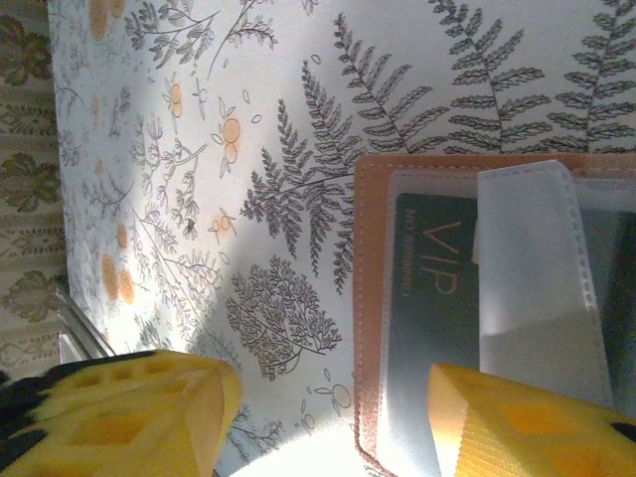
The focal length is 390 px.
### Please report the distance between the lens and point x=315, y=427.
Somewhere near 15.8 centimeters.

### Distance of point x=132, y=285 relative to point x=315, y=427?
The distance is about 19.6 centimeters.

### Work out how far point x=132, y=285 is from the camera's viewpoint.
It's about 29.0 centimeters away.

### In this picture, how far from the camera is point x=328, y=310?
Approximately 14.5 centimeters.

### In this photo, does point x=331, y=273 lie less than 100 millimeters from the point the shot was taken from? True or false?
False

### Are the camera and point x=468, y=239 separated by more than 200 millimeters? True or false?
False

